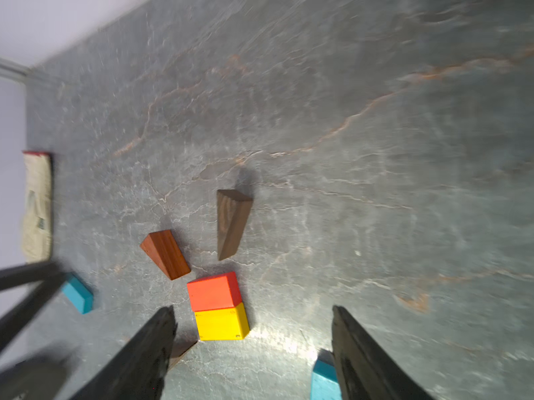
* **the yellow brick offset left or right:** left: 2.7 centimetres
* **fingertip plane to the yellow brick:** 8.5 centimetres
